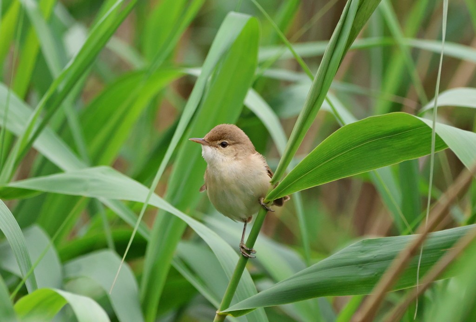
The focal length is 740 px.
Query: Work out how much farther the spot at pixel (411, 174) lies from the camera than the spot at pixel (331, 149) does. I need it in cm. Digits only.
Result: 11.8
Query: Say the depth of the small brown bird @ (235, 176). I need it in cm. Digits only.
Result: 46.8
Query: What's the distance to the spot at pixel (241, 55) from the camera position? I need it in cm. Digits only.
Result: 46.6
Query: Tell me how far into the scene the spot at pixel (364, 260) sits, measured from the camera. I need it in cm. Digits only.
Result: 35.1
